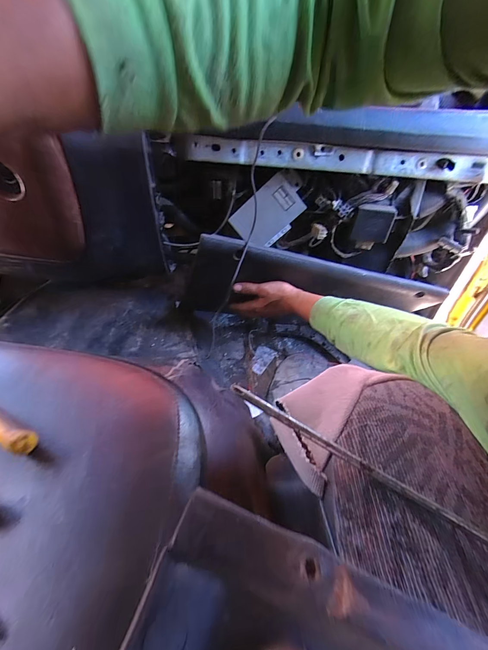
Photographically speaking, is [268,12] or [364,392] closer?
[268,12]

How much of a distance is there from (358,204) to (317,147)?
13.3 centimetres

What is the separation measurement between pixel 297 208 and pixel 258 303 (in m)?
0.195

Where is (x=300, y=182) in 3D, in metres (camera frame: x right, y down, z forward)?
(0.109, -0.274, 0.561)

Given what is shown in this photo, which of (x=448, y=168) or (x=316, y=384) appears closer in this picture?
(x=316, y=384)

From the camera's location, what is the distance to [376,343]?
1.207 ft

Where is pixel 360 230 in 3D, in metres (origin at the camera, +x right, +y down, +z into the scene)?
(0.223, -0.181, 0.562)

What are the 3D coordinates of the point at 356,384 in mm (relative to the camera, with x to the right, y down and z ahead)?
(94, 50, 244)

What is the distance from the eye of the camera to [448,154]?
468 millimetres

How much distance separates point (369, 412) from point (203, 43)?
24.7 centimetres

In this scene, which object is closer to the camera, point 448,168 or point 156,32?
point 156,32

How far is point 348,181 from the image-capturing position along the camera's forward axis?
561 mm

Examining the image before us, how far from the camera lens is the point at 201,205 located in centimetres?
61.6

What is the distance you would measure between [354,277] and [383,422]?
1.395 feet

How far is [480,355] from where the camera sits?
25.2 centimetres

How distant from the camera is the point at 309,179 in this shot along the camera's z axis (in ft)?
1.824

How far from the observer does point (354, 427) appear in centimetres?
20.2

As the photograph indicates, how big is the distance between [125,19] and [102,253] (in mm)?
462

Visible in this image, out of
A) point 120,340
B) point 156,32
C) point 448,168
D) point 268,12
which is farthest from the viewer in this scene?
point 120,340

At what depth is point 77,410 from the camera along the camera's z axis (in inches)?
7.43

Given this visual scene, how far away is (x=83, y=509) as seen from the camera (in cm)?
15.1

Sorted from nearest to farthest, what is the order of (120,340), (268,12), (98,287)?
1. (268,12)
2. (120,340)
3. (98,287)

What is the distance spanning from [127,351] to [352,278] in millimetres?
502
